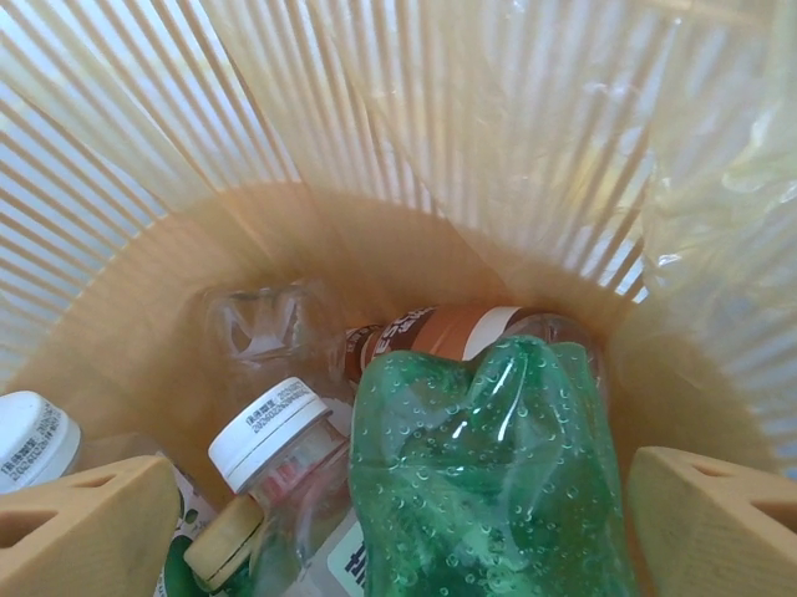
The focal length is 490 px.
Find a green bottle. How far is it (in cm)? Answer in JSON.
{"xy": [486, 479], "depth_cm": 8.8}
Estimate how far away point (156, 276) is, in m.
0.173
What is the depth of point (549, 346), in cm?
10.0
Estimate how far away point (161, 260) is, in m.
0.171
